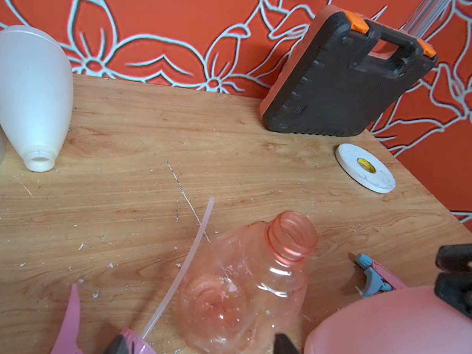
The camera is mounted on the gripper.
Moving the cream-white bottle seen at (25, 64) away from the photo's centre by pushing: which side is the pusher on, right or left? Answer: right
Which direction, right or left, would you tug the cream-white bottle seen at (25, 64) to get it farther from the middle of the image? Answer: left
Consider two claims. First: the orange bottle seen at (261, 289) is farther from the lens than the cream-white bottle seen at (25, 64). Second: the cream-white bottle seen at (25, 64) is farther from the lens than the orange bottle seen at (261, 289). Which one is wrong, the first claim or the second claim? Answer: the first claim
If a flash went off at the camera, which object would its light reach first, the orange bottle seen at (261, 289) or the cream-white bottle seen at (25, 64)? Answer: the orange bottle
